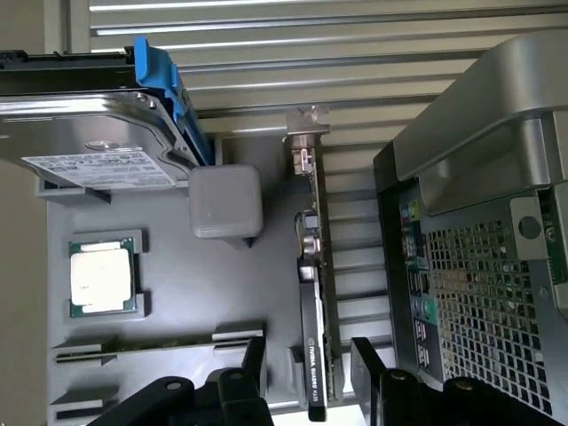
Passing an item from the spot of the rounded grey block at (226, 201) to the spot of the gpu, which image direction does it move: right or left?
Right
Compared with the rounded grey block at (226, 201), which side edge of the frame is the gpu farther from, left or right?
Left
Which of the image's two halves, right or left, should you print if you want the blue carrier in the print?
Left
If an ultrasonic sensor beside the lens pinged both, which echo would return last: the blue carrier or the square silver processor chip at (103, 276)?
The square silver processor chip
